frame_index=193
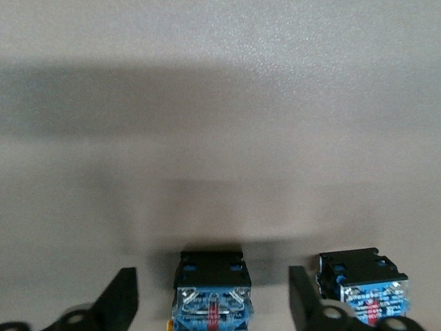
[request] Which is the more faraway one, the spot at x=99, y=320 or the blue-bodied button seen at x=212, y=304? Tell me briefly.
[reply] It's the blue-bodied button seen at x=212, y=304.
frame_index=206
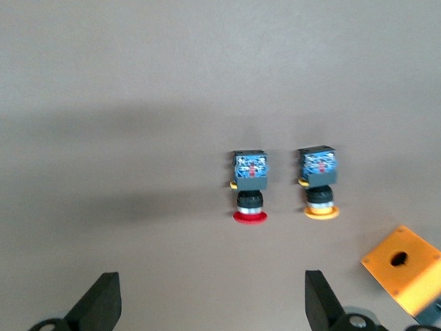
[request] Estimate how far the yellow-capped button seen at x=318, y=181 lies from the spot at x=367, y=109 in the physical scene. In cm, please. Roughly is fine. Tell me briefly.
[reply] That's roughly 10 cm.
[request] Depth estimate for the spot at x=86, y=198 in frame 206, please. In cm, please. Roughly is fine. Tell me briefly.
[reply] Roughly 35 cm.
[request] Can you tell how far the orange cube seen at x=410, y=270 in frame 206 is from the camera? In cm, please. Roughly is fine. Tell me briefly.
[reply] Somewhere near 34 cm.
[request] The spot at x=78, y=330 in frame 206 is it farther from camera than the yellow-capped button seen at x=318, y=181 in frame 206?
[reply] No.
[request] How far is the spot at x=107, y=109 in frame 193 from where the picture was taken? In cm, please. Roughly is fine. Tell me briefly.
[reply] Around 14 cm.
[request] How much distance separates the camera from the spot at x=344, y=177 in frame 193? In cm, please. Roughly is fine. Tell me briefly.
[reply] 15 cm from the camera.
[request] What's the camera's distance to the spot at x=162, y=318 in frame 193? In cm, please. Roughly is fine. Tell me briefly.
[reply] Maybe 17 cm.
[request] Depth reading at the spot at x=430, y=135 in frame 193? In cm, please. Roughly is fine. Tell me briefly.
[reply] About 15 cm.
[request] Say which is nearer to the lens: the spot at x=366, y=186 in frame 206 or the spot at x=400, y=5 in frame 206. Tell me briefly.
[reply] The closer one is the spot at x=400, y=5 in frame 206.
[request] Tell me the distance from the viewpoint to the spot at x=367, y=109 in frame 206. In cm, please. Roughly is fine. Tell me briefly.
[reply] Its depth is about 34 cm.
